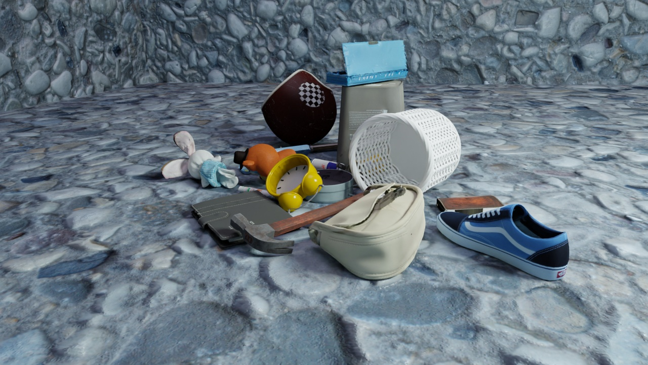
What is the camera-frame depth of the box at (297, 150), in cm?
129.7
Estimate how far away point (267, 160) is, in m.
1.105
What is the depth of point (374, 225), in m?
0.738
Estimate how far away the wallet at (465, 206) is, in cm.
96.0
